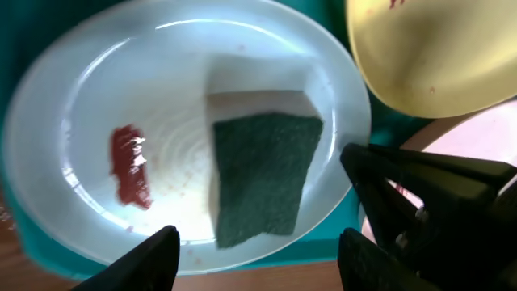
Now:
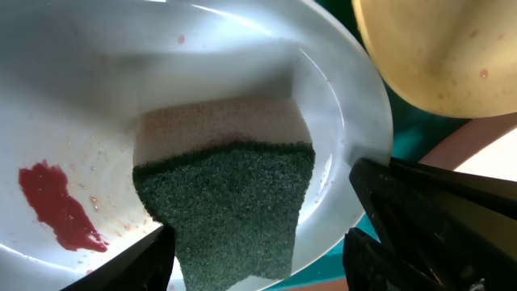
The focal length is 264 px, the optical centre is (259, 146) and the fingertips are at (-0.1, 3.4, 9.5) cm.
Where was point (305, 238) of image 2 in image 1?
[304, 212]
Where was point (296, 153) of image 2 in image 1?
[311, 122]
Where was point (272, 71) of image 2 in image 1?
[293, 75]
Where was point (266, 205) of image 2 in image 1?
[286, 162]
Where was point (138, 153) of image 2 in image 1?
[210, 116]
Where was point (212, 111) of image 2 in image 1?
[257, 95]
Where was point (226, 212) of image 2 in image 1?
[258, 167]
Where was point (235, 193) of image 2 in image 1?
[268, 150]
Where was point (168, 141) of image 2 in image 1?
[228, 109]
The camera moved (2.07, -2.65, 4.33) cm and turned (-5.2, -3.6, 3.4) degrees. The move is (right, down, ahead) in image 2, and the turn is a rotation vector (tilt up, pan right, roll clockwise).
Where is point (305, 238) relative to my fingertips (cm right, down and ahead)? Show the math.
Same point in image 1: (304, 212)
Lens distortion: small
With the camera's turn undone = (304, 212) rotated by (5.2, 3.6, -3.4) degrees = (323, 184)
Parallax in y = 184 - 238 = -54 px
Pixels from centre = 184 - 146 = 38 px
Depth = (focal length × move down - pixels from centre × move ahead) / parallax = (264 × (-2.65) - 38 × 4.33) / (-54) = (-699.6 - 164.54) / (-54) = -864.14 / (-54) = 16.0 cm
Right of the camera = (x - centre x) × depth / focal length = (305 - 259) × 16.0 / 264 = 2.8 cm
Down from the camera = (y - centre y) × depth / focal length = (238 - 146) × 16.0 / 264 = 5.6 cm
Offset = (right, down, depth) - fingertips = (2.8, 5.6, 16.0) - (-0.1, 3.4, 9.5) = (2.9, 2.2, 6.5) cm
Is that point where the fingertips would close? no
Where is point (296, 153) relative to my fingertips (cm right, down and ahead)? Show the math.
Same point in image 1: (311, 122)
Lens distortion: small
With the camera's turn undone = (311, 122) rotated by (5.2, 3.6, -3.4) degrees = (327, 93)
Parallax in y = 93 - 153 = -60 px
Pixels from centre = 93 - 146 = -53 px
Depth = (focal length × move down - pixels from centre × move ahead) / parallax = (264 × (-2.65) - (-53) × 4.33) / (-60) = (-699.6 - (-229.49)) / (-60) = -470.11 / (-60) = 7.8 cm
Right of the camera = (x - centre x) × depth / focal length = (296 - 259) × 7.8 / 264 = 1.1 cm
Down from the camera = (y - centre y) × depth / focal length = (153 - 146) × 7.8 / 264 = 0.2 cm
Offset = (right, down, depth) - fingertips = (1.1, 0.2, 7.8) - (-0.1, 3.4, 9.5) = (1.2, -3.2, -1.7) cm
Is that point where the fingertips would close? no
